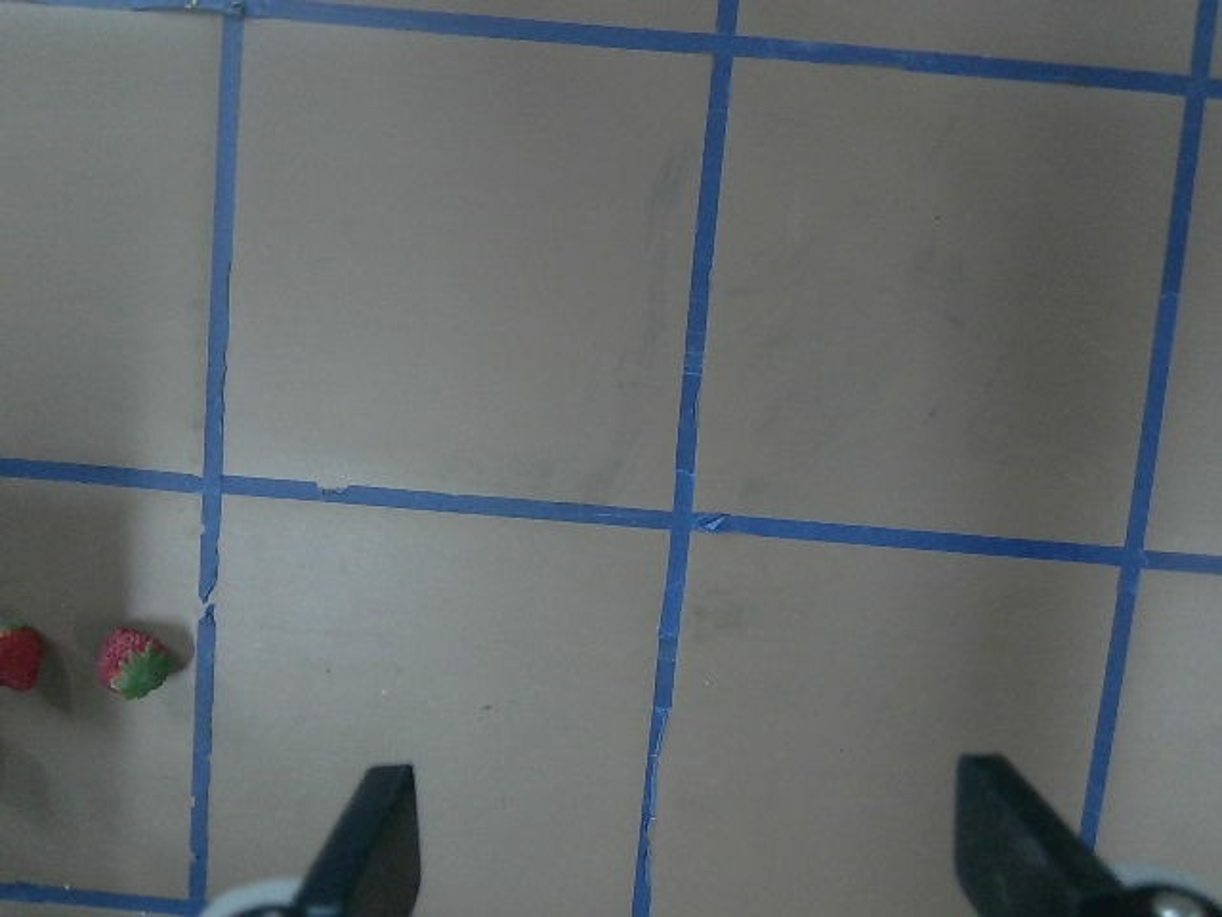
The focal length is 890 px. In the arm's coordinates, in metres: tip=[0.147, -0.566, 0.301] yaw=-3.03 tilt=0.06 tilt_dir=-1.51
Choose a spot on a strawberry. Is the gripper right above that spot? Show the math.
Strawberry: pixel (134, 660)
Spot straight below the gripper: (642, 545)
Offset right in the image ≈ -0.257 m
Offset up in the image ≈ -0.049 m
Image right, in the arm's axes = (cos(yaw), sin(yaw)) = (cos(-3.03), sin(-3.03)) = (-0.994, -0.111)
Image up, in the arm's axes = (-sin(yaw), cos(yaw)) = (0.111, -0.994)
Move = offset right · image right + offset up · image up = -0.257 · (-0.994, -0.111) + (-0.049) · (0.111, -0.994) = (0.250, 0.077) m
Target = tip + move = (0.147, -0.566) + (0.250, 0.077) = (0.397, -0.489) m
Length of the move = √(0.250² + 0.077²) = 0.262 m
Lined up (within 0.02 m)? 0.262 ≥ 0.02, so no
